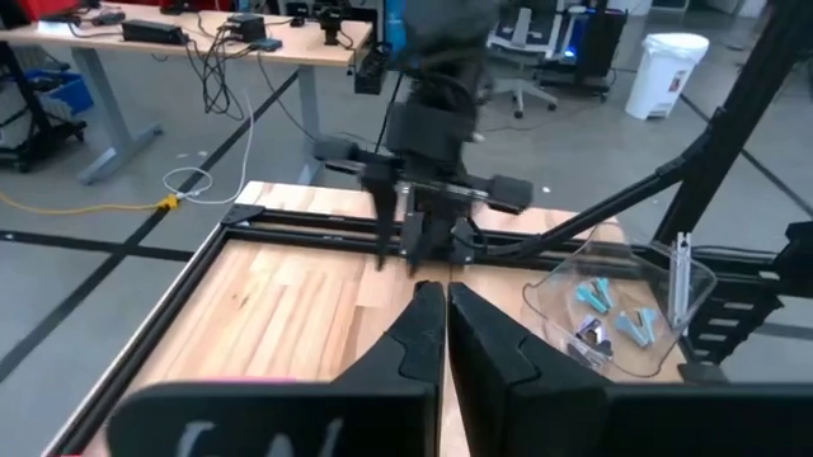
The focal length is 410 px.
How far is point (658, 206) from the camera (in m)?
2.373
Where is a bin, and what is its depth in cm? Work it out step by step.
Pixel: (673, 50)
Edges: (656, 117), (678, 33)
Size in the image = √((678 - 656)² + (117 - 33)²) = 87 px
Physical size ≈ 66.1 cm
Distance from the camera = focal length · physical size / size in the image = 410 · 66.1 / 87 = 311.5 cm
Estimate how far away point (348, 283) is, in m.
0.654
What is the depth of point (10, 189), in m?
2.215
